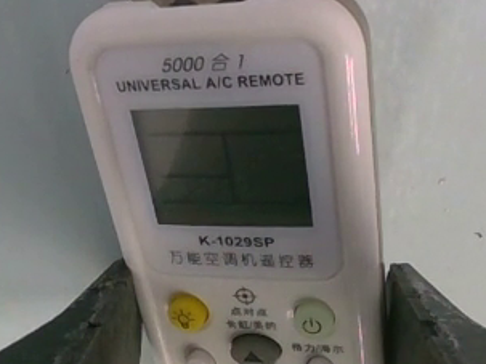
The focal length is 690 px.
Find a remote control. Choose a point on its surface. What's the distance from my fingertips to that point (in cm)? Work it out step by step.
Where the fingertips would meet: at (272, 285), depth ≈ 14.9 cm
Remote control: at (220, 74), depth ≈ 10.8 cm
Ahead = object depth − fingertip depth = 10.8 − 14.9 = -4.1 cm
Right of the fingertips ≈ -0.8 cm
Down from the fingertips ≈ -3.8 cm
Distance = √(ahead² + right² + down²) = √((-4.1)² + (-0.8)² + (-3.8)²) = 5.6 cm
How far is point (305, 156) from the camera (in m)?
0.112
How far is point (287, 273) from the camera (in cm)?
12.4
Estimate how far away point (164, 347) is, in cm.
13.9
